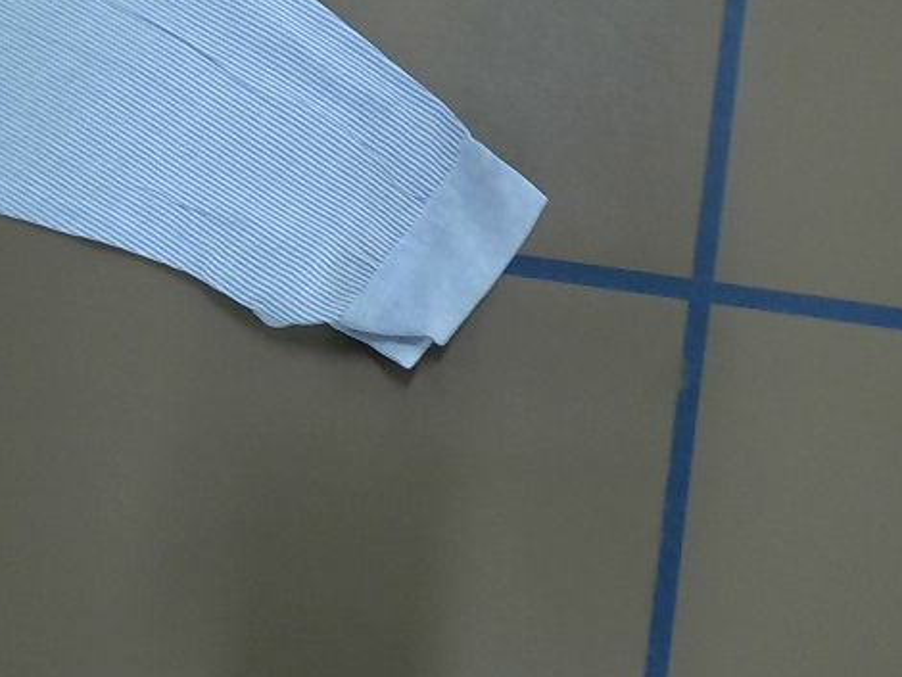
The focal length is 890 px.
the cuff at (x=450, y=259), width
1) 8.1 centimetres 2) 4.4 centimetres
2)

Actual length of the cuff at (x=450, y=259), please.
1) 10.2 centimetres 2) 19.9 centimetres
1)

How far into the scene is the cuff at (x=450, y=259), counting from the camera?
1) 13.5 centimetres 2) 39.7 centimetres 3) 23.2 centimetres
2)

